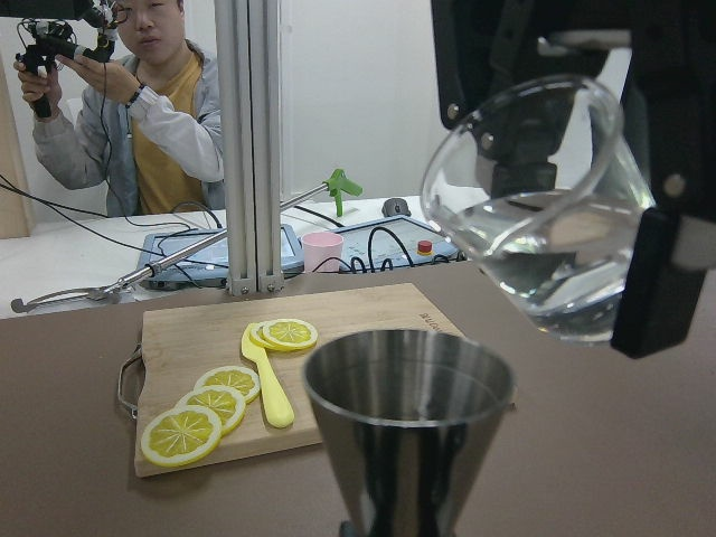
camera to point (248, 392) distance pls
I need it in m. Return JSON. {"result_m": 0.448}
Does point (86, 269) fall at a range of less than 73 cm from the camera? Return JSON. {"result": false}
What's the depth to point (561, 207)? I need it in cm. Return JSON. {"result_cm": 15.4}
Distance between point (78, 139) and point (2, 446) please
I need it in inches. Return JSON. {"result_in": 39.2}
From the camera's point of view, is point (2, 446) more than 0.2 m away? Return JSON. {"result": true}
